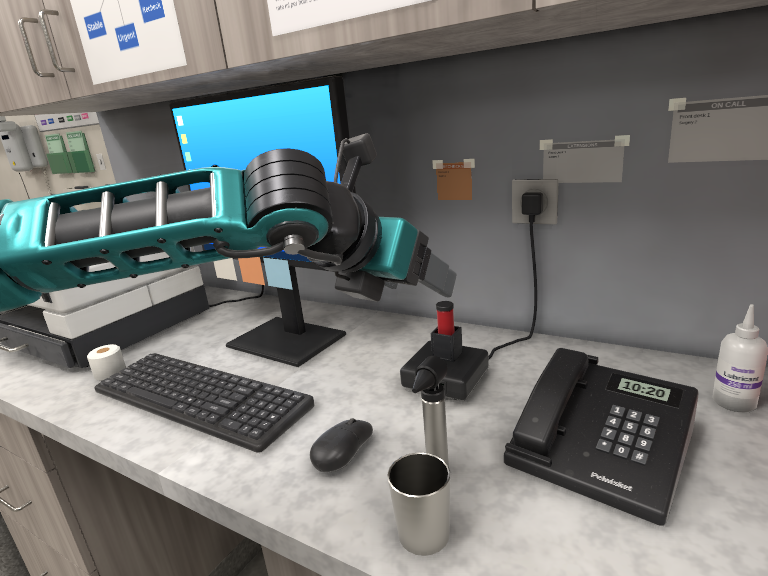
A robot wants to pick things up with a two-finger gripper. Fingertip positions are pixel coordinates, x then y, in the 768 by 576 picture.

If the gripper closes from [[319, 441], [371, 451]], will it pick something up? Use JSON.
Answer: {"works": true}

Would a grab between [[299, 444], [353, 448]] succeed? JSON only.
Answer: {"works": false, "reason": "finger_hits_object"}

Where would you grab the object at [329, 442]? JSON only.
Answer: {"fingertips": [[306, 458], [364, 458]]}

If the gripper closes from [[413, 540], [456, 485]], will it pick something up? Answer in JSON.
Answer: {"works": true}

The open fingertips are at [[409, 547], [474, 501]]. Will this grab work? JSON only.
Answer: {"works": false, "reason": "slips"}

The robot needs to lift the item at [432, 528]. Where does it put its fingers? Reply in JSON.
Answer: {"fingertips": [[381, 514], [462, 503]]}

